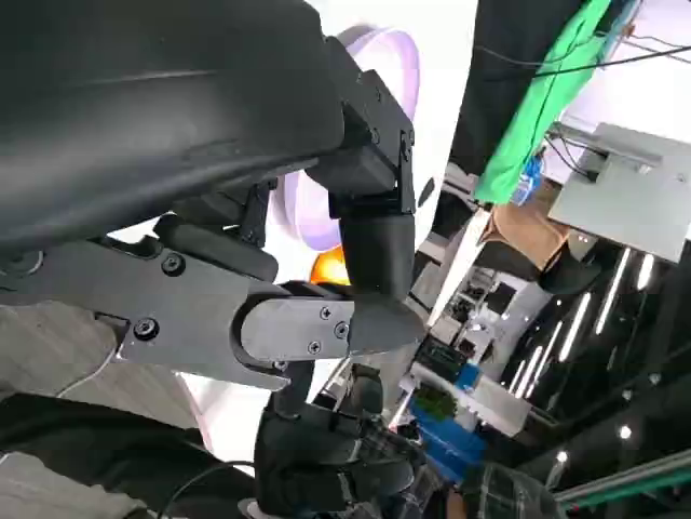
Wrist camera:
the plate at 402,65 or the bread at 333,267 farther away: The bread.
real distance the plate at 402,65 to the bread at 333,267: 0.7 feet.
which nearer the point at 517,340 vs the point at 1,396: The point at 1,396.
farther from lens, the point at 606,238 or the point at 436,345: The point at 436,345.
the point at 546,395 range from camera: 17.8 feet.
